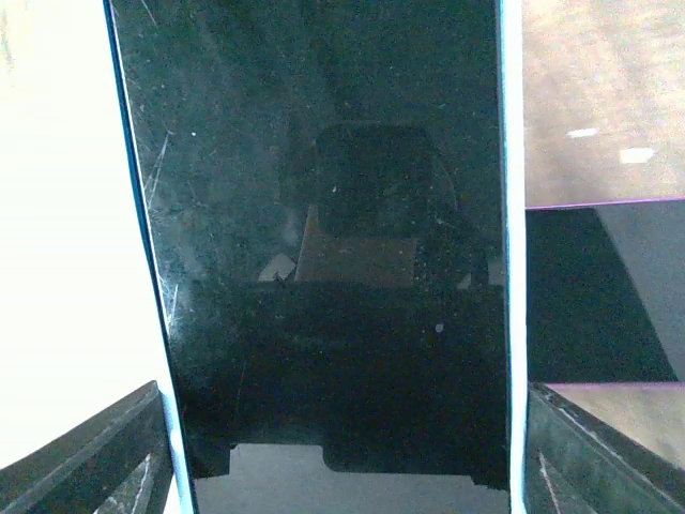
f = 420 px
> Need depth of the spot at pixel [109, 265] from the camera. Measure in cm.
~20.0 centimeters
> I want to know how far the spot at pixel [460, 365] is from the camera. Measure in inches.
~3.2 inches
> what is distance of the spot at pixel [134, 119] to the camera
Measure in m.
~0.076 meters
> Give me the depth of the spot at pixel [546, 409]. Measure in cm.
~7.1 centimeters
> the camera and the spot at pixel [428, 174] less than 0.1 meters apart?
Yes
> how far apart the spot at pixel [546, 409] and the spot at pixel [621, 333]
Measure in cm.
~11.3 centimeters
